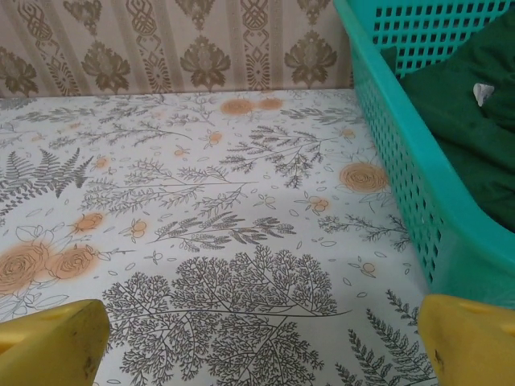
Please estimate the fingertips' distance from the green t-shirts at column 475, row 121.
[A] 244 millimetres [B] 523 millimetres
A
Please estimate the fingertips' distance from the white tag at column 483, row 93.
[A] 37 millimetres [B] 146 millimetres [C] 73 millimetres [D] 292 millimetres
D
